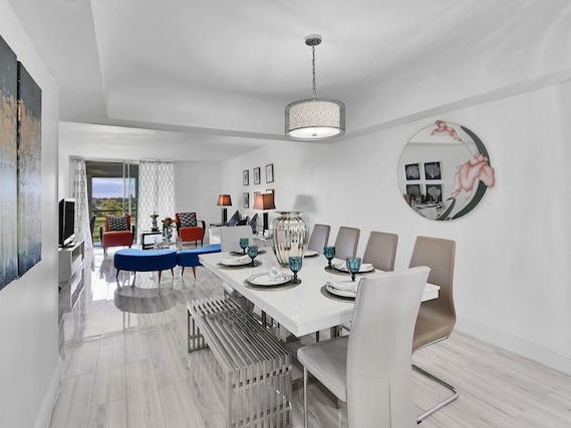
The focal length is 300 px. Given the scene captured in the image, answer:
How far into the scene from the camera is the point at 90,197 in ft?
27.4

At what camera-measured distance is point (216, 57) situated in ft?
8.31

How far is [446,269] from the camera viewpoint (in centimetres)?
206

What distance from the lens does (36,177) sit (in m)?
1.53

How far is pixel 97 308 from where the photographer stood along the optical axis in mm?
3522

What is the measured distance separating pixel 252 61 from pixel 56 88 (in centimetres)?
149

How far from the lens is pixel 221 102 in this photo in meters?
3.55

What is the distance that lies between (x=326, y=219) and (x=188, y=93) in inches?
100

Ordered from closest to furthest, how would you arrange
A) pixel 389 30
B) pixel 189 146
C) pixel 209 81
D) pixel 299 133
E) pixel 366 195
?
1. pixel 389 30
2. pixel 299 133
3. pixel 209 81
4. pixel 366 195
5. pixel 189 146

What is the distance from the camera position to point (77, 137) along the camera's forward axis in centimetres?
566

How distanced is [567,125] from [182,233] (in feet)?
23.8

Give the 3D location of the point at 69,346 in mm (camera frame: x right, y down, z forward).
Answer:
(-1867, 1146, 2595)

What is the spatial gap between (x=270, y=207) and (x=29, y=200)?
4.08m

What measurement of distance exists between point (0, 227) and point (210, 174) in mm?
8707

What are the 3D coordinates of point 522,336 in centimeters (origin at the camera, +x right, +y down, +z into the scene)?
(193, 100, 250)

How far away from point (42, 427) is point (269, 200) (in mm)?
4141

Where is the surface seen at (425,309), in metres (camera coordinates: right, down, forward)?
(0.99, 0.67, 2.14)

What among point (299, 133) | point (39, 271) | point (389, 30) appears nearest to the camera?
point (39, 271)

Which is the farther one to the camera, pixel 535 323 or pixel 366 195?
pixel 366 195

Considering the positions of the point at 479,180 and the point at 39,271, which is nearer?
the point at 39,271

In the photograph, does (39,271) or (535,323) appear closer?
(39,271)

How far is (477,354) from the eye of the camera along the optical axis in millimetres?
2507

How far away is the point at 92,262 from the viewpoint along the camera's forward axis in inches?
245
